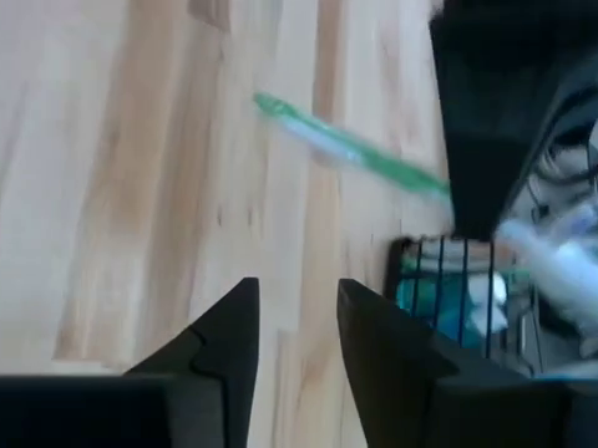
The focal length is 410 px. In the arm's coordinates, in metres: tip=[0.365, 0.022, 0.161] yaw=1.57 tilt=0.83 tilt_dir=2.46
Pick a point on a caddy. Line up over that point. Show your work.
Caddy: pixel (447, 286)
Where the gripper would land: (117, 310)
Error right in the image ≈ 0.256 m
Error up in the image ≈ 0.025 m
Image right, in the arm's axes = (cos(yaw), sin(yaw)) = (cos(1.57), sin(1.57)) = (0.001, 1.000)
Image up, in the arm's axes = (-sin(yaw), cos(yaw)) = (-1.000, 0.001)
Move = error right × image right + error up × image up = 0.256 × (0.001, 1.000) + 0.025 × (-1.000, 0.001) = (-0.025, 0.256) m
Goal = tip + move = (0.365, 0.022) + (-0.025, 0.256) = (0.340, 0.278) m
Length of the move = √((-0.025)² + 0.256²) = 0.257 m
Lined up before moving (within 0.02 m)? 0.257 ≥ 0.02, so no
